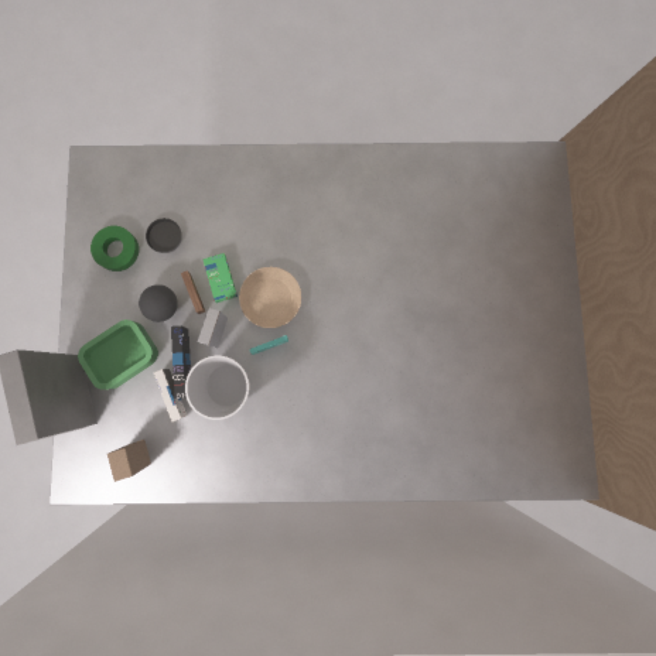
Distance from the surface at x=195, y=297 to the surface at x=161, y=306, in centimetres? 5 cm.
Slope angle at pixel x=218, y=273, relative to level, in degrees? 0°.
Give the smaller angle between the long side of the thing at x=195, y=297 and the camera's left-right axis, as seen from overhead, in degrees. 67°.
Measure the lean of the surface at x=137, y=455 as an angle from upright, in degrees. 0°.
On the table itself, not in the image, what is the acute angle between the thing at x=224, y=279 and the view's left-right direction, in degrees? 73°.
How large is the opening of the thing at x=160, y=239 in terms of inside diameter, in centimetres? 5 cm.
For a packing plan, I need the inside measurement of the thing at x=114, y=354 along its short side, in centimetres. 6 cm.
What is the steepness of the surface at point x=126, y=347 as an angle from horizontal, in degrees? 0°.
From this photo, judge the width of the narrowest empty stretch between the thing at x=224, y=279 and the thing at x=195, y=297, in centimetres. 2 cm.
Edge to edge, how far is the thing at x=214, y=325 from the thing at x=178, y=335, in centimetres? 3 cm.
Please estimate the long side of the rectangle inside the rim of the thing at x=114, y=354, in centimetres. 8 cm.
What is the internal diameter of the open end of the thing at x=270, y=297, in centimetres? 9 cm.
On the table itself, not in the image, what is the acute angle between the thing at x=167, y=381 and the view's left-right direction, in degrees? 67°.
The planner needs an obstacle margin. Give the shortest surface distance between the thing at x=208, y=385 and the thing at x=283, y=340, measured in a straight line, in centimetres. 2 cm.
